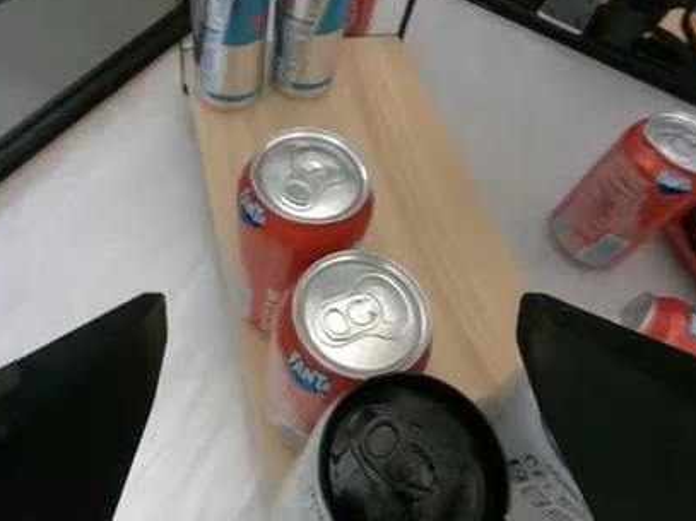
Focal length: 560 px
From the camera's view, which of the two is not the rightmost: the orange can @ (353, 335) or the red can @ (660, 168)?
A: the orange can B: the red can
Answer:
A
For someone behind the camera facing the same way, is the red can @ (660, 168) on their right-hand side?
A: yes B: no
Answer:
A
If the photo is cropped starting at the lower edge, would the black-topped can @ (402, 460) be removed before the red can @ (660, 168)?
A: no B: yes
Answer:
B
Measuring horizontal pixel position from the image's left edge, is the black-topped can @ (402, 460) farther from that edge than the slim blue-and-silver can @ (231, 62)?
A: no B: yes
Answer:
B
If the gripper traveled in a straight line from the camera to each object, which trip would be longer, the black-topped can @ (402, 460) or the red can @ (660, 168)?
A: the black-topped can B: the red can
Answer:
B
